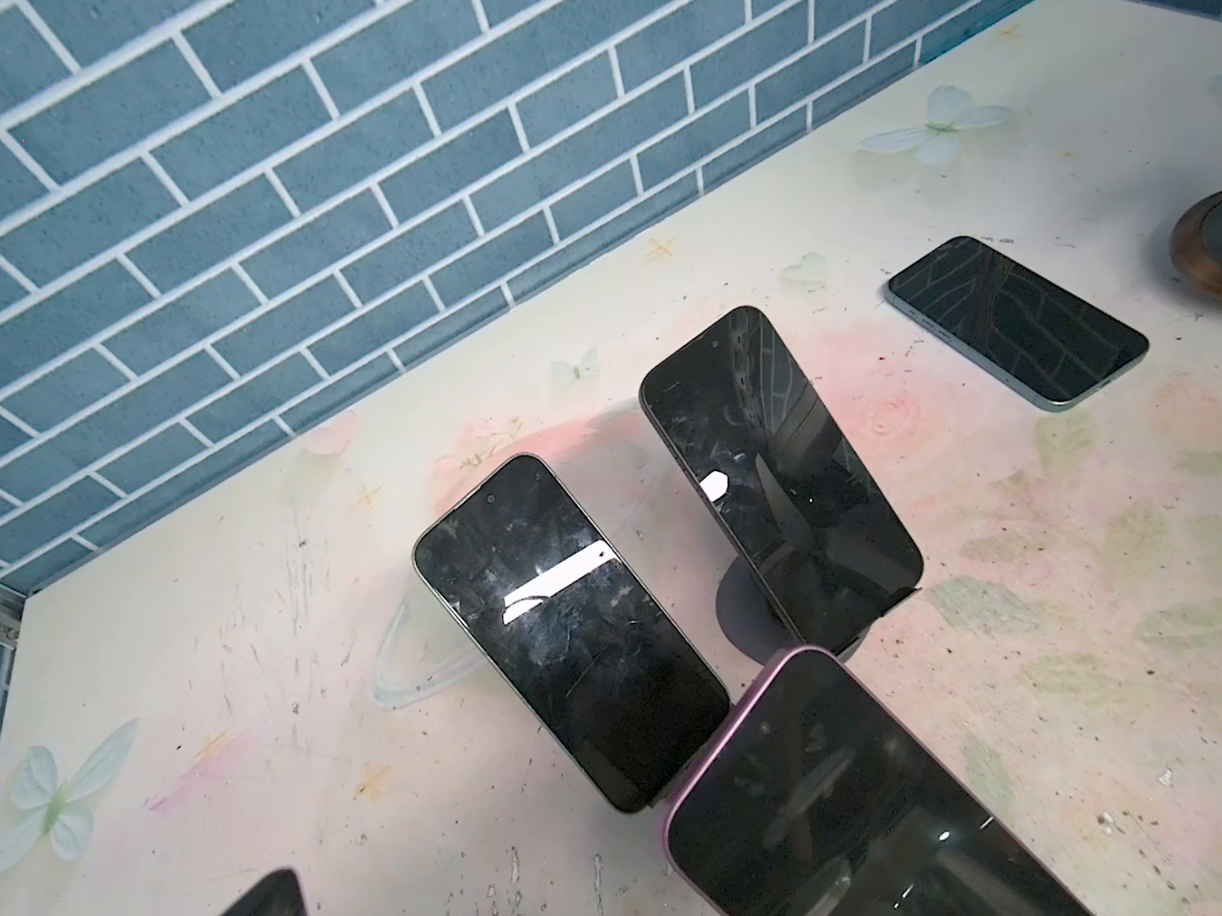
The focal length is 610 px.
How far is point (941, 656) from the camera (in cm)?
31.1
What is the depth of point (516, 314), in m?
0.57
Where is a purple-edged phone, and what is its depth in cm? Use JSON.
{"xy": [831, 838], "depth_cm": 16.9}
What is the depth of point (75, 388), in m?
0.50
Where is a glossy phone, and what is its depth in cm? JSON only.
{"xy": [1036, 337], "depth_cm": 38.1}
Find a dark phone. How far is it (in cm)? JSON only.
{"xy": [590, 650], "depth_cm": 26.7}
